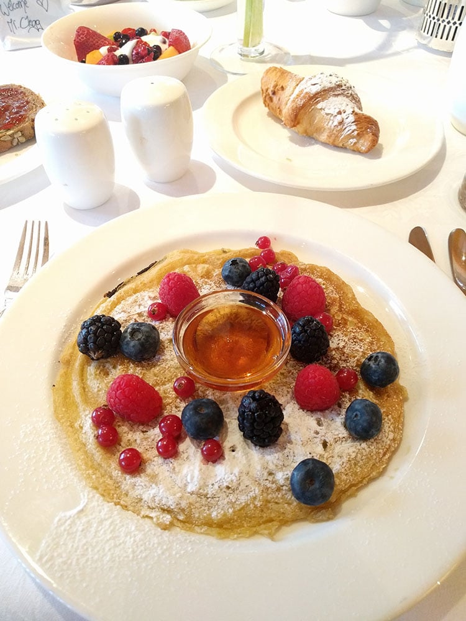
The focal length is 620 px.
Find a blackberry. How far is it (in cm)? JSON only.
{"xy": [260, 418], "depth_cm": 30.8}
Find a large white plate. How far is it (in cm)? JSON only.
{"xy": [312, 156], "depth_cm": 49.0}
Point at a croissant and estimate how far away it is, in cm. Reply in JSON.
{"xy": [320, 108], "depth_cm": 49.0}
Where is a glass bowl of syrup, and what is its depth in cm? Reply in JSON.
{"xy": [231, 339], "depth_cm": 35.4}
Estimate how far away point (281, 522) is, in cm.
30.3
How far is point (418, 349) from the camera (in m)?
0.35
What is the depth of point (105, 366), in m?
0.35
